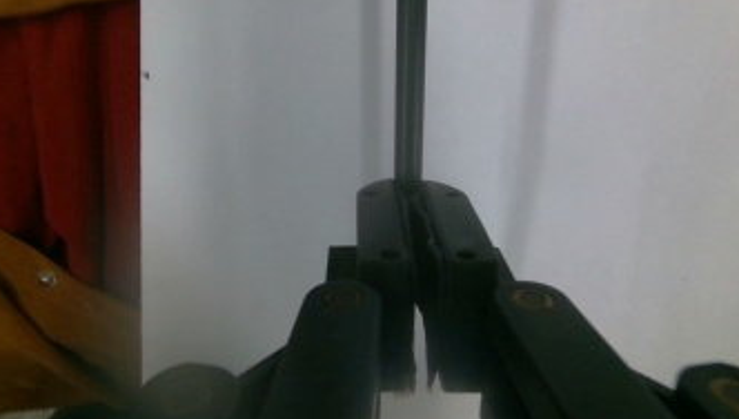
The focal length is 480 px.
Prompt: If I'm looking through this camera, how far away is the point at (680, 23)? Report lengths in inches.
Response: approximately 5.3 inches

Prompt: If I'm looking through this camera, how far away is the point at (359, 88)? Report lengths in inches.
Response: approximately 5.9 inches

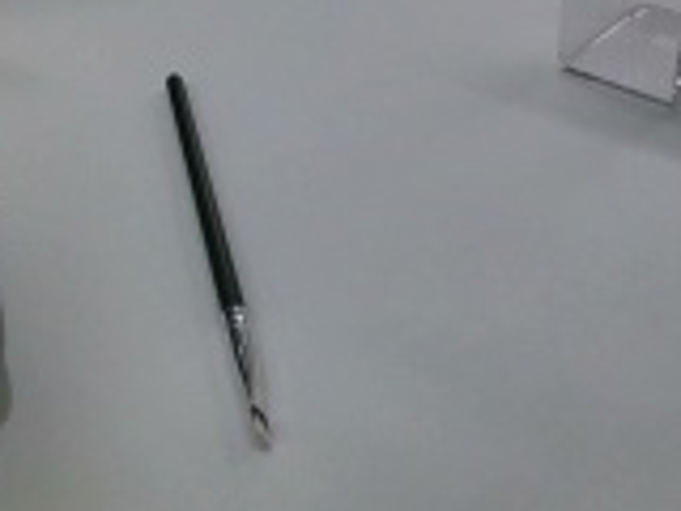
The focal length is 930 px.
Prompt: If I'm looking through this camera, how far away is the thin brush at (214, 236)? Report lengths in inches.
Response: approximately 9.2 inches

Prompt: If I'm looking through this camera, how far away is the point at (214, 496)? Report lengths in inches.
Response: approximately 7.2 inches

